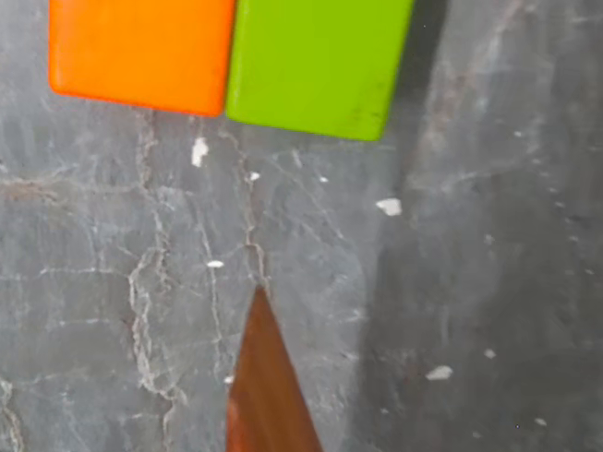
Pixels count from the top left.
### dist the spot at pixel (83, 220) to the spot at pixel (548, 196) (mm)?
Somewhere around 112 mm.

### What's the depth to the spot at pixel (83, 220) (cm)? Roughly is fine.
The spot at pixel (83, 220) sits about 14 cm away.

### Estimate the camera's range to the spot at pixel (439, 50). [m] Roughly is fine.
Looks like 0.14 m.

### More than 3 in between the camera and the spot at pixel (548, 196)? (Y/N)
Y.

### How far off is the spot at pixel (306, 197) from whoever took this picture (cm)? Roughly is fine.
I'd estimate 15 cm.

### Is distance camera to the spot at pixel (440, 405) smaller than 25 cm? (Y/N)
Y.

